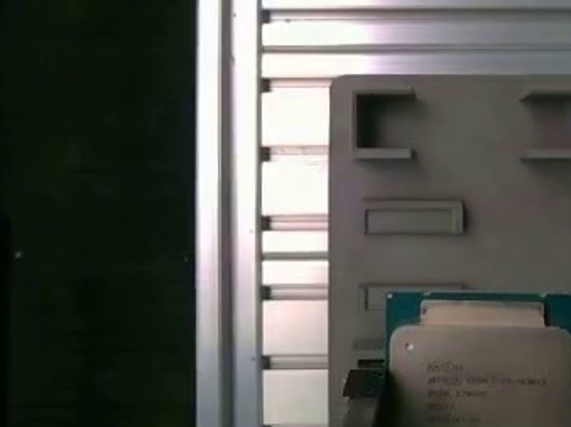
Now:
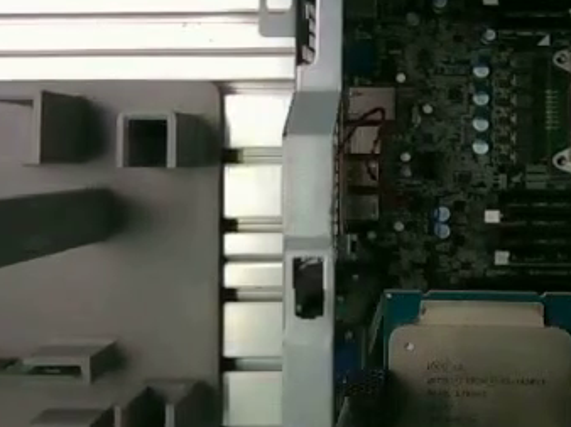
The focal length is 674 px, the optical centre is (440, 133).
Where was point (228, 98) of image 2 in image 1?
out of view
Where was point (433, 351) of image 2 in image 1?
moved
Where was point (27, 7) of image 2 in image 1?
[511, 3]
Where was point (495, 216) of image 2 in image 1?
out of view
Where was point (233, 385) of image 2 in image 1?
out of view
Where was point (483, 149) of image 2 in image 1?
out of view
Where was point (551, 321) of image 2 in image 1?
on the gripper
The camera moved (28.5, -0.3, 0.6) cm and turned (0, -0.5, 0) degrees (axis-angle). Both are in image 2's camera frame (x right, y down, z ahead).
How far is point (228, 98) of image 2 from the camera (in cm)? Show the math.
Same point in image 1: out of view, so can't triangulate
Depth by eye ≈ 38.6 cm
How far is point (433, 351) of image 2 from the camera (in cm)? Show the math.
Same point in image 1: it moved, so can't triangulate
Depth by eye ≈ 15.2 cm
